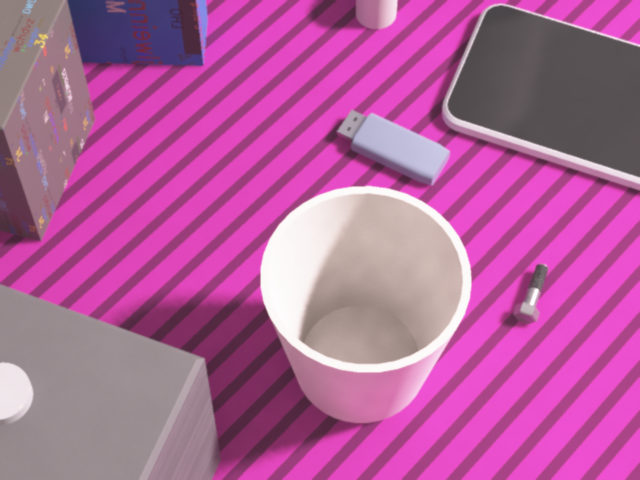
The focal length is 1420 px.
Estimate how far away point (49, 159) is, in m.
0.62
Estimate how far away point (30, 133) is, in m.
0.59
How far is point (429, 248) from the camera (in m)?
0.56
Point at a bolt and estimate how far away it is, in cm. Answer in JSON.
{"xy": [532, 296], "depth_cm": 61.3}
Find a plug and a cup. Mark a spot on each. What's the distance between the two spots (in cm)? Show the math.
Plug: at (394, 146), depth ~ 65.0 cm
Cup: at (364, 297), depth ~ 61.0 cm
Offset in the image plane ~ 6.9 cm
Depth offset = 65.0 - 61.0 = 4.0 cm
Straight-line distance = sqrt(offset in the image plane**2 + depth offset**2) = sqrt(6.9**2 + 4.0**2) = 8.0 cm
